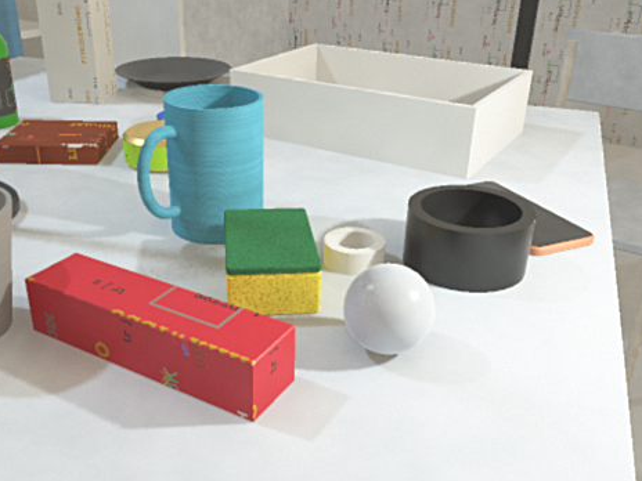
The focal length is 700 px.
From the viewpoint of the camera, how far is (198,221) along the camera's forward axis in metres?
0.573

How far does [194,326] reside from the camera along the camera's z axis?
0.396 metres

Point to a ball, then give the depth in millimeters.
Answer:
(389, 308), 416 millimeters

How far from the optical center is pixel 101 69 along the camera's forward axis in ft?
3.151

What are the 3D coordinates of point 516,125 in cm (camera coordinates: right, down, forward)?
(23.3, -13.8, 86.0)

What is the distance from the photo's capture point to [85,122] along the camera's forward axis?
2.662ft

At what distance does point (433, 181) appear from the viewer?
72.8cm

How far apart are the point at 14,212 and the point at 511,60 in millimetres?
2479

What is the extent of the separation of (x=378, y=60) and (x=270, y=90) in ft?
0.652

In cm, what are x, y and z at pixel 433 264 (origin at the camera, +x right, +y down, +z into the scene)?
(8.3, 1.8, 52.5)

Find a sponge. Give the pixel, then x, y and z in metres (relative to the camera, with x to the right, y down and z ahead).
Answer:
(271,261), at (-0.033, 0.014, 0.473)

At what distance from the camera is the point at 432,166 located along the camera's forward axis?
2.457ft

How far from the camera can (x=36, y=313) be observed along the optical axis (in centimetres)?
44.7

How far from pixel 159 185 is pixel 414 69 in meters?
0.400

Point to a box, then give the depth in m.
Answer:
[165,333], 0.392 m

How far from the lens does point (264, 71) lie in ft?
2.912
